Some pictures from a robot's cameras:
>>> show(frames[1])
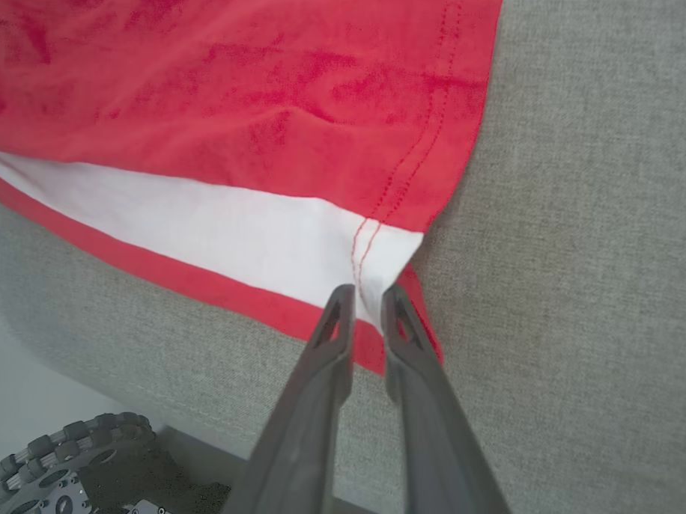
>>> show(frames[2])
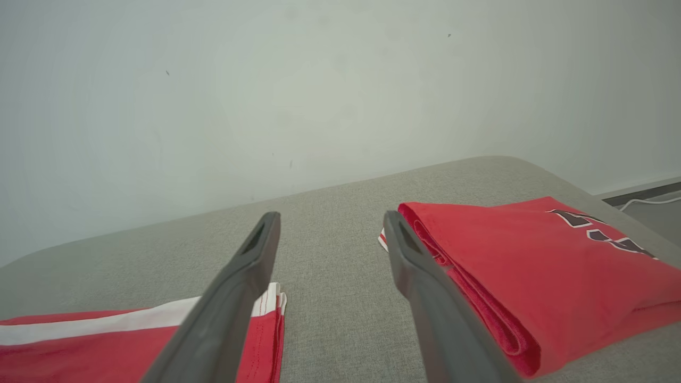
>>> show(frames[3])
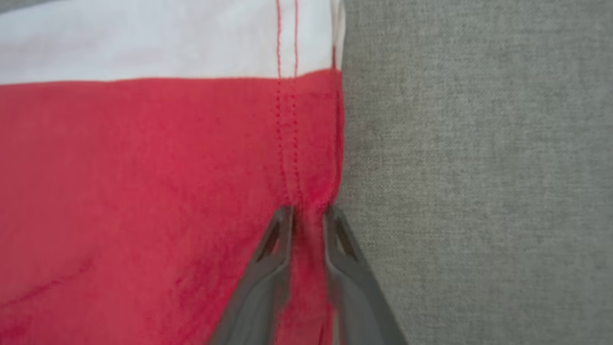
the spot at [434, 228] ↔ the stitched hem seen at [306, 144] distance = 2 in.
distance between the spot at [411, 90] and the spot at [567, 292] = 3 in.
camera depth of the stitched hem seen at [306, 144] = 4 in.
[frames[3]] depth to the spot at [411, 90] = 4 in.
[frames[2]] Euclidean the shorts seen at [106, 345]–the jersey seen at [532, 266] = 14 in.
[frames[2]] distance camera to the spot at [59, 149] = 21 in.
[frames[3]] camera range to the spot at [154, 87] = 4 in.
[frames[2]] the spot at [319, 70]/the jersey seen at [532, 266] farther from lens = The spot at [319, 70].
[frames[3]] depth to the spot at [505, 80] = 4 in.
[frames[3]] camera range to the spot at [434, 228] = 4 in.
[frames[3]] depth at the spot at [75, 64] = 4 in.
